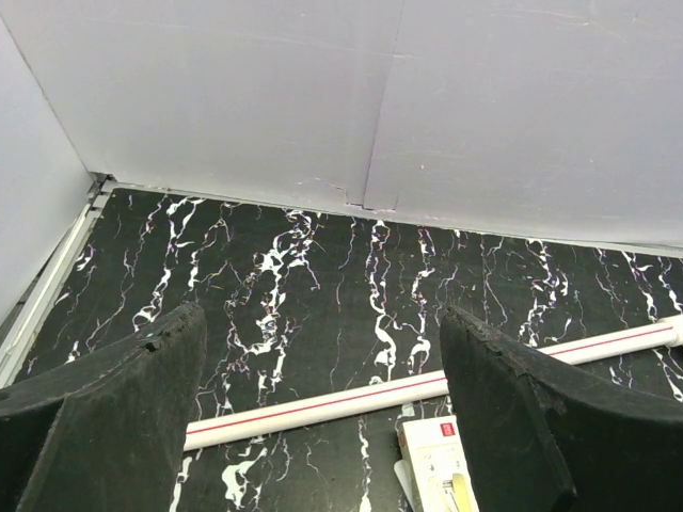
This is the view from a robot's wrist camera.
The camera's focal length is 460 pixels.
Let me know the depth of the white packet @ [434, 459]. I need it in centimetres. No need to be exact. 42 cm
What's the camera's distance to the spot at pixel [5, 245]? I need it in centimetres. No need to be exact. 53 cm
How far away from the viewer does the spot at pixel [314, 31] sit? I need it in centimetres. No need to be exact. 44 cm
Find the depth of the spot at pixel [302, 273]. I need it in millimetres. 575 mm
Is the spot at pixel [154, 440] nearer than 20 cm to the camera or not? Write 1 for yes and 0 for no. 1
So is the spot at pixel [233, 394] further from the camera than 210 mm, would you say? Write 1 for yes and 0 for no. 1
